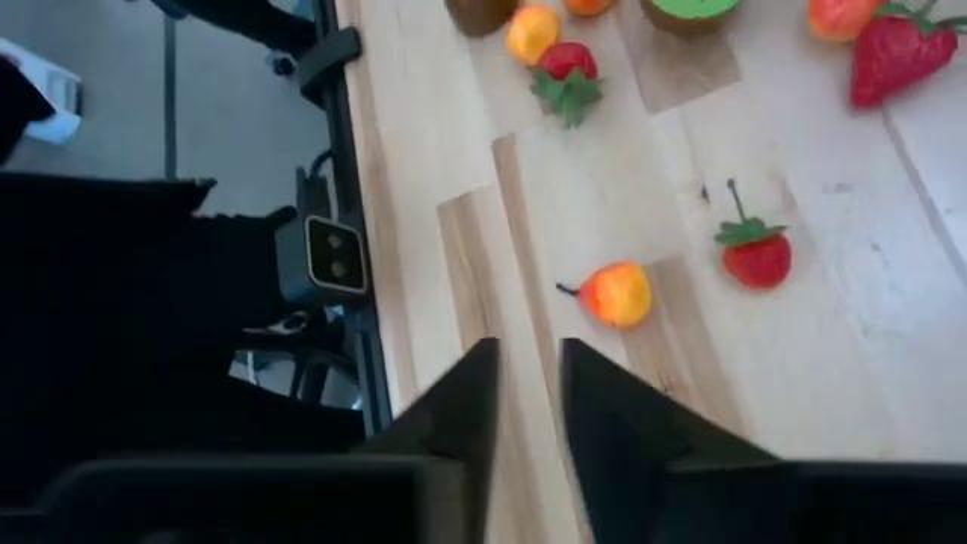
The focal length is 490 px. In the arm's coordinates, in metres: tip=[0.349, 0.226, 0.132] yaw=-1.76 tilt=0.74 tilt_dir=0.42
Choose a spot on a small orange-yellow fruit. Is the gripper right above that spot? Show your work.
Small orange-yellow fruit: pixel (618, 295)
Going straight down, the gripper lands at: (645, 371)
Gap right in the picture ≈ -0.005 m
Gap up in the picture ≈ 0.033 m
Picture right, in the arm's axes = (cos(yaw), sin(yaw)) = (cos(-1.76), sin(-1.76)) = (-0.188, -0.982)
Picture up, in the arm's axes = (-sin(yaw), cos(yaw)) = (0.982, -0.188)
Move = gap right × picture right + gap up × picture up = -0.005 × (-0.188, -0.982) + 0.033 × (0.982, -0.188) = (0.033, -0.001) m
Goal = tip + move = (0.349, 0.226) + (0.033, -0.001) = (0.382, 0.225) m
Length of the move = √(0.033² + (-0.001)²) = 0.033 m
Lined up (within 0.02 m)? 0.033 ≥ 0.02, so no
